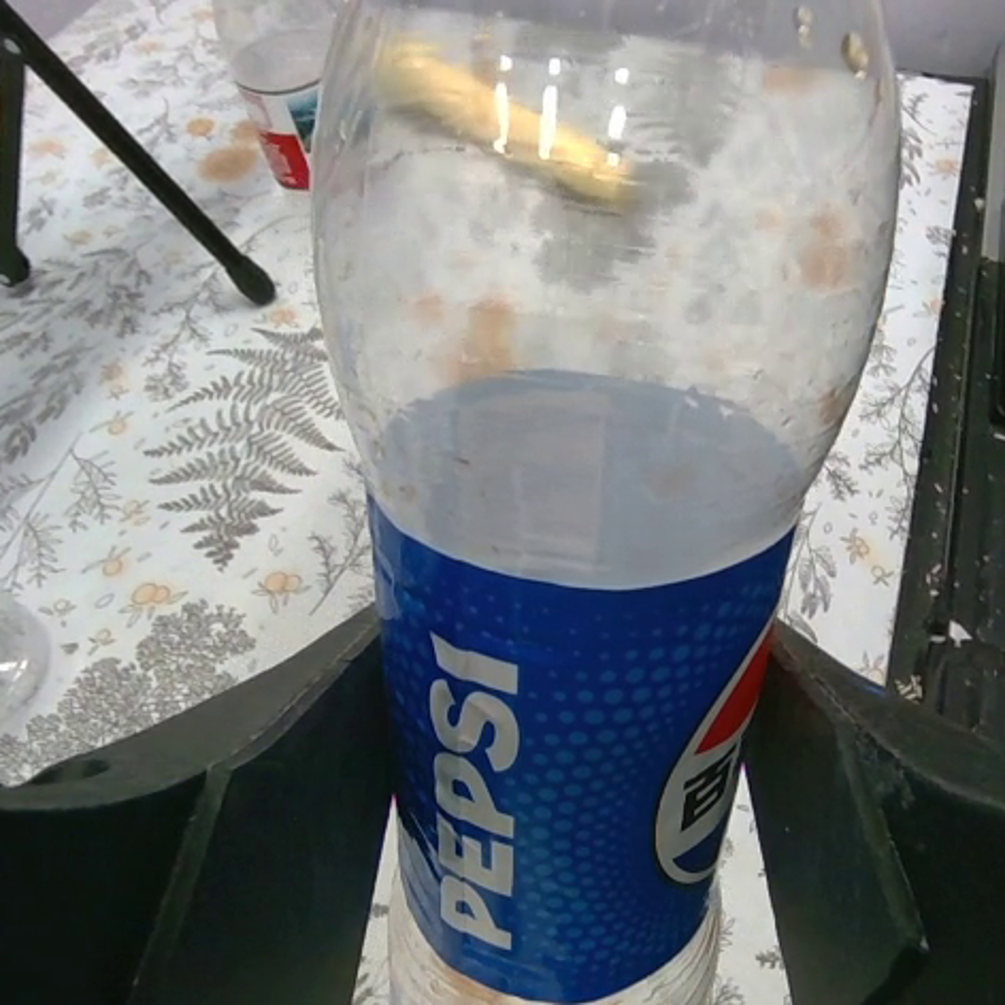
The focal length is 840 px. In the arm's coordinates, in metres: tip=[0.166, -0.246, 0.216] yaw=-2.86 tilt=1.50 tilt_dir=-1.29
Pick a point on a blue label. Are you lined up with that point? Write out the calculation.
Blue label: pixel (569, 722)
Where the gripper would land, going straight down: (571, 619)
Gap right in the picture: about 0.001 m
Gap up in the picture: about -0.036 m
Picture right, in the arm's axes = (cos(yaw), sin(yaw)) = (cos(-2.86), sin(-2.86)) = (-0.961, -0.278)
Picture up, in the arm's axes = (-sin(yaw), cos(yaw)) = (0.278, -0.961)
Move = gap right * picture right + gap up * picture up = 0.001 * (-0.961, -0.278) + (-0.036) * (0.278, -0.961) = (-0.011, 0.034) m
Goal = tip + move = (0.166, -0.246) + (-0.011, 0.034) = (0.155, -0.212) m
Distance to move = sqrt((-0.011)^2 + 0.034^2) = 0.036 m
Lined up (within 0.02 m)? 0.036 >= 0.02, so no
